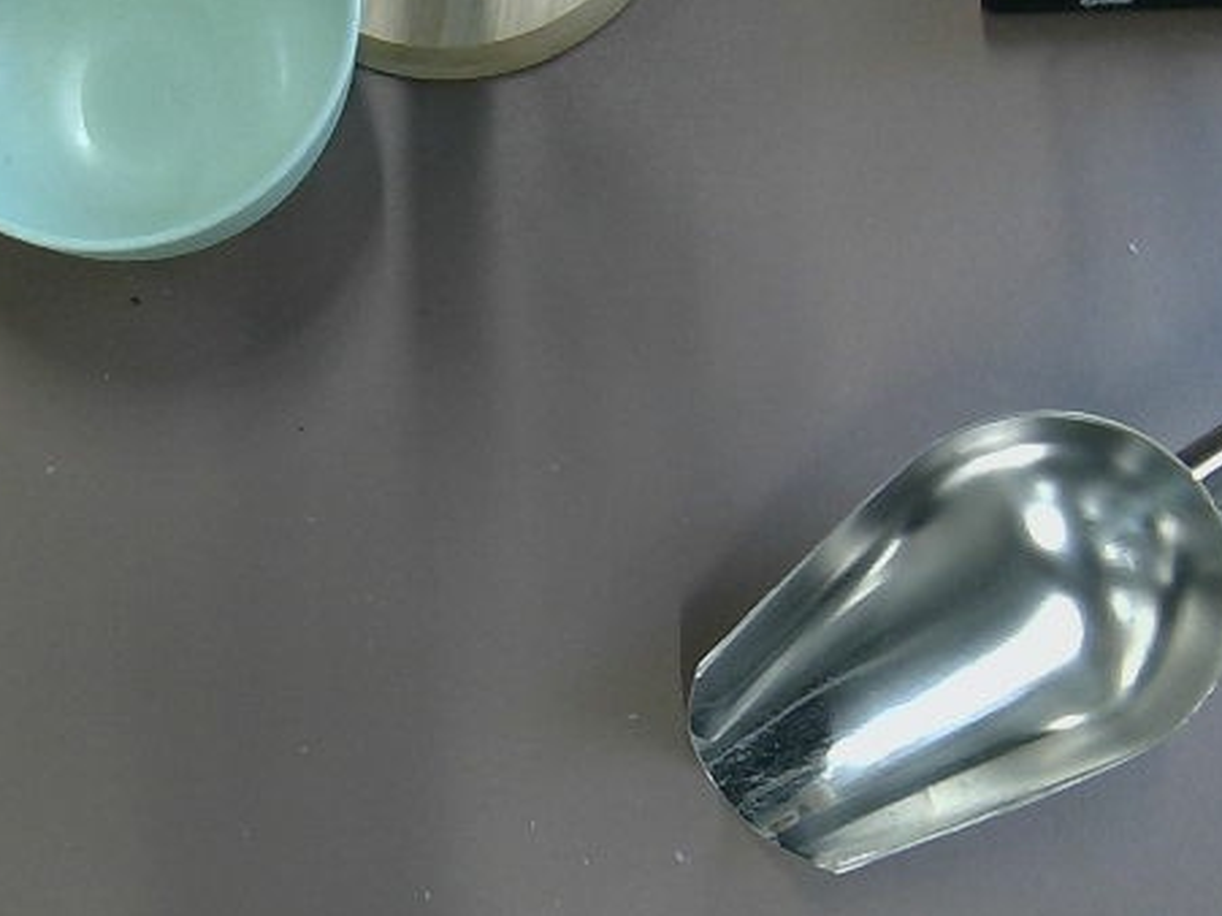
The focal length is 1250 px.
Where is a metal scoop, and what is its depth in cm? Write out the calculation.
Location: (1022, 611)
Edges: (965, 428), (1112, 763)
Size in the image = √((1112 − 965)² + (763 − 428)²) = 366 px
True size ≈ 9.8 cm
Depth = focal length × true size / size in the image = 1250 × 9.8 / 366 = 33.5 cm
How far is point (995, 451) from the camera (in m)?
0.337
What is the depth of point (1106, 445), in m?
0.328
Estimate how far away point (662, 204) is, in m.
0.381
